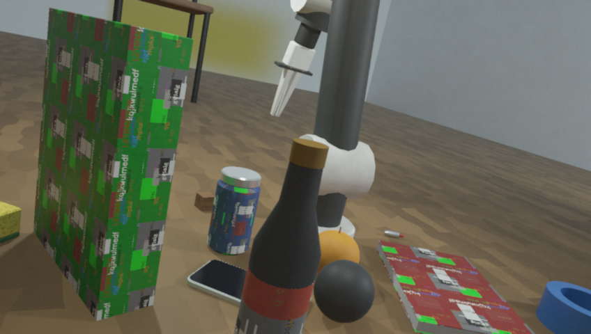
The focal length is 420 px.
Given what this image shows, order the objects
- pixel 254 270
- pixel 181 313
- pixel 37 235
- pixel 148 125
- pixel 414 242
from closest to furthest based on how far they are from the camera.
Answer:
pixel 254 270, pixel 148 125, pixel 181 313, pixel 37 235, pixel 414 242

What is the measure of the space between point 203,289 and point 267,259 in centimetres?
21.1

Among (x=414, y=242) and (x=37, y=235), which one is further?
(x=414, y=242)

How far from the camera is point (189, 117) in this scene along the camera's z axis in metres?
1.644

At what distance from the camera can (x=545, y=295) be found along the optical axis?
0.634 m

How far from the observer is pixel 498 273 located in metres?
0.779

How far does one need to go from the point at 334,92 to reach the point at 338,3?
145 millimetres

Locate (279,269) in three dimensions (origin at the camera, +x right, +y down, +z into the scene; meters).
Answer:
(-0.013, 0.082, 0.335)

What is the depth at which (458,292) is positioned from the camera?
62.6 centimetres

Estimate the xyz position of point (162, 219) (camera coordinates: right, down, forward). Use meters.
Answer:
(-0.139, 0.055, 0.440)

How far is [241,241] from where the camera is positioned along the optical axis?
614 millimetres

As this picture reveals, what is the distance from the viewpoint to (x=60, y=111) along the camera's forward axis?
18.88 inches

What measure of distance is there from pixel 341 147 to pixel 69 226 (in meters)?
0.406

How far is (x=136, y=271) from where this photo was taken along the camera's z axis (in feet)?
1.435

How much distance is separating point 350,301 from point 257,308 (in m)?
0.165

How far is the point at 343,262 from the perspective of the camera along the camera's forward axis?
1.662ft

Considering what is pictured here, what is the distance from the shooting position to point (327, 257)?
581mm

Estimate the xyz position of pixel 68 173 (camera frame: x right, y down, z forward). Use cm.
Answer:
(-25.2, 0.7, 46.6)

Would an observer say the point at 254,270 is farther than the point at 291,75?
No

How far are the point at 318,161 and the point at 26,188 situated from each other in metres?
0.586

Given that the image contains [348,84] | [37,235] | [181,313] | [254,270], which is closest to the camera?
[254,270]

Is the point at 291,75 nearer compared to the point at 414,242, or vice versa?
the point at 414,242

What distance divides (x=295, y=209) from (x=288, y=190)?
0.017m
